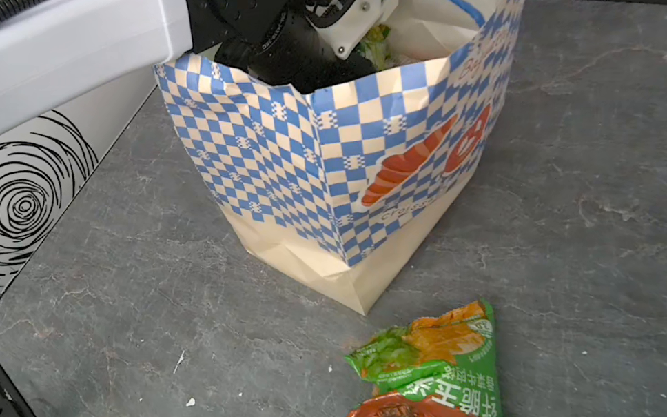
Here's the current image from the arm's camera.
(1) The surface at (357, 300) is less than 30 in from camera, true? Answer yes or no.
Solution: Yes
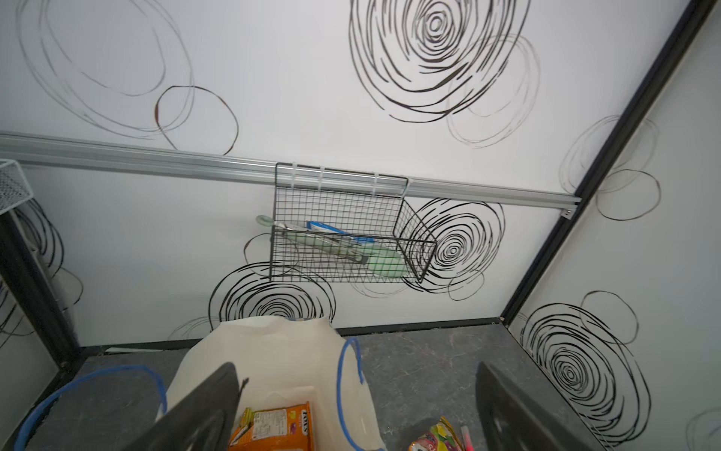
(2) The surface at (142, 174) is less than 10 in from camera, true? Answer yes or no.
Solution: No
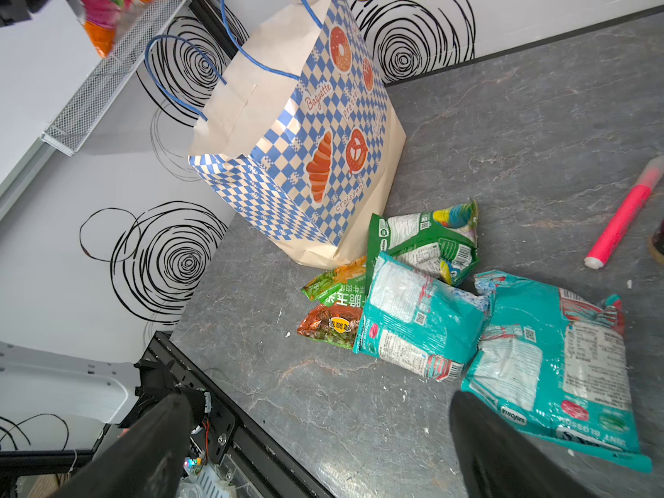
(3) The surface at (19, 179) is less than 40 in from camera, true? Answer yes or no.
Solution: Yes
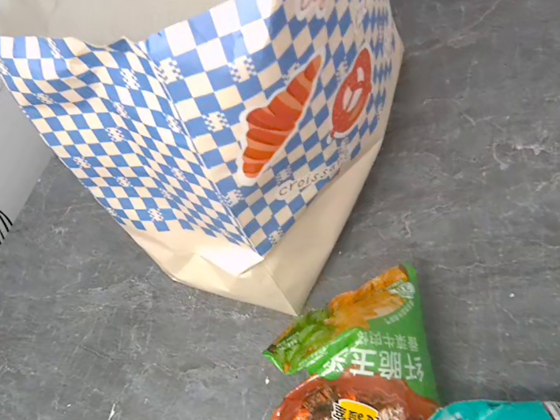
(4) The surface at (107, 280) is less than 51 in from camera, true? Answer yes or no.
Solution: Yes
